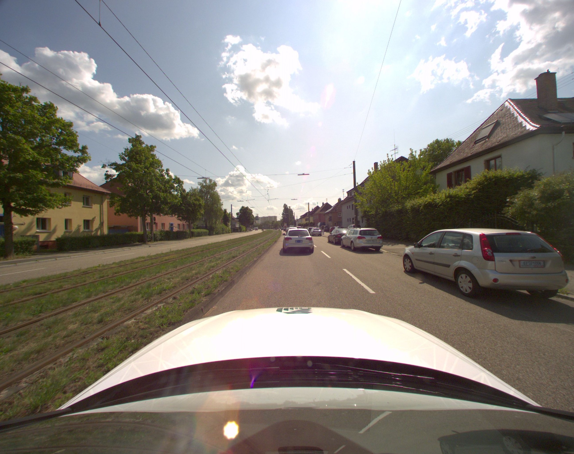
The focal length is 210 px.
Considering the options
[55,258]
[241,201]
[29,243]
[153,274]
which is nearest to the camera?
[153,274]

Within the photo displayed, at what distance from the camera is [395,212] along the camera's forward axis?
19420 millimetres

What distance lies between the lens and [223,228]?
68041 mm

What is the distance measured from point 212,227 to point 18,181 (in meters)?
44.8

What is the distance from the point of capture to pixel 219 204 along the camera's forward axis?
59.3 m

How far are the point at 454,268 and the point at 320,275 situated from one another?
337cm

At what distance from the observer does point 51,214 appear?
21626 millimetres

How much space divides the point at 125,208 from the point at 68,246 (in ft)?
27.1

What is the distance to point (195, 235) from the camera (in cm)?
4693

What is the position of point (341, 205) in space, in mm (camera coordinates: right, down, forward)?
(12068, -4676, 51455)

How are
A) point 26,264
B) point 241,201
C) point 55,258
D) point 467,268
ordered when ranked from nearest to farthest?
point 467,268
point 26,264
point 55,258
point 241,201

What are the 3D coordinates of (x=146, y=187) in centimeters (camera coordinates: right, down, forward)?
(-1595, -419, 2374)

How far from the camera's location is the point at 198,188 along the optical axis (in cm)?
5871

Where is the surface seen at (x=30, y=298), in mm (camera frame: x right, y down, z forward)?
(-5605, 1531, 4619)

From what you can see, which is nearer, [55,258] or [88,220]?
[55,258]

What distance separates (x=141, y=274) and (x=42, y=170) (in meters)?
15.9

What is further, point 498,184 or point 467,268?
point 498,184

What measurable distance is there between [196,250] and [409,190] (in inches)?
752

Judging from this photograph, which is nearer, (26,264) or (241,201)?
(26,264)

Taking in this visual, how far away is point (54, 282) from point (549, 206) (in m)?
16.3

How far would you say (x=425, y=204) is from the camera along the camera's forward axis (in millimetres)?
14966

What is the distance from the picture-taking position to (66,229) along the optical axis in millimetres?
23465

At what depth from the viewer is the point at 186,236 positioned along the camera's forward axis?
138ft
